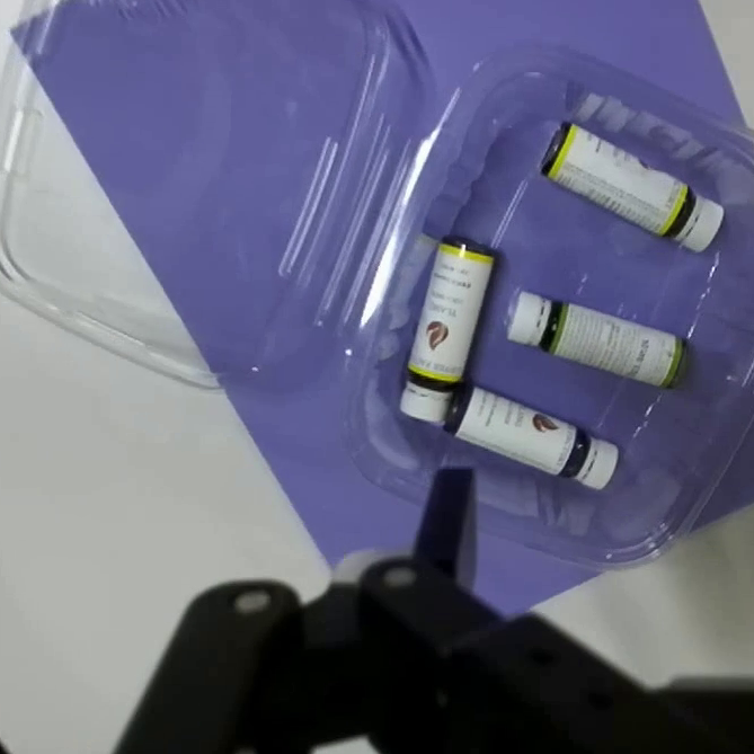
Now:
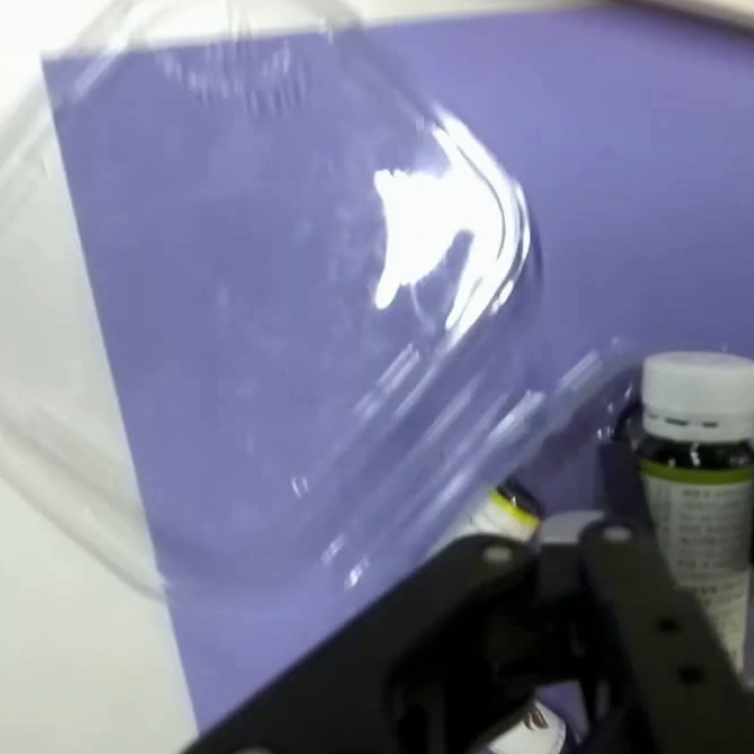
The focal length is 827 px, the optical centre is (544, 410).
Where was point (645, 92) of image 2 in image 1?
out of view
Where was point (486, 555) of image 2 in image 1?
on the gripper
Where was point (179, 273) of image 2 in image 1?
[151, 147]
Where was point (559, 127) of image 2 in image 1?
out of view
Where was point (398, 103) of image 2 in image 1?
out of view
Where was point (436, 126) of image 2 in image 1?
out of view
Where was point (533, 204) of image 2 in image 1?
out of view
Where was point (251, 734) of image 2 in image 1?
on the gripper
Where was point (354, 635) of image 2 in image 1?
on the gripper
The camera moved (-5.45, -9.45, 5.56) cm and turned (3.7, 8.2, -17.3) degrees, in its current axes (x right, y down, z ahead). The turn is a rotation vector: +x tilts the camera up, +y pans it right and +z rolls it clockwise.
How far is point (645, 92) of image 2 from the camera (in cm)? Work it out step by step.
Same point in image 1: out of view, so can't triangulate
Depth by eye ≈ 28.4 cm
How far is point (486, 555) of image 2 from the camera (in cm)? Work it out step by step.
Same point in image 1: it moves with the camera, so can't triangulate
Depth by eye ≈ 11.9 cm
